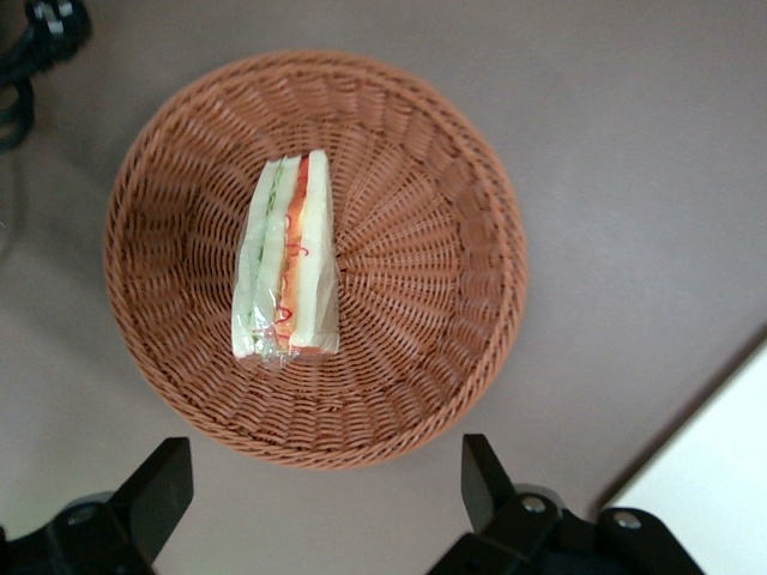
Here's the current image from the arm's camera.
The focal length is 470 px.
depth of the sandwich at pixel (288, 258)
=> 11.0 inches
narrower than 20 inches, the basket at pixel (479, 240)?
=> Yep
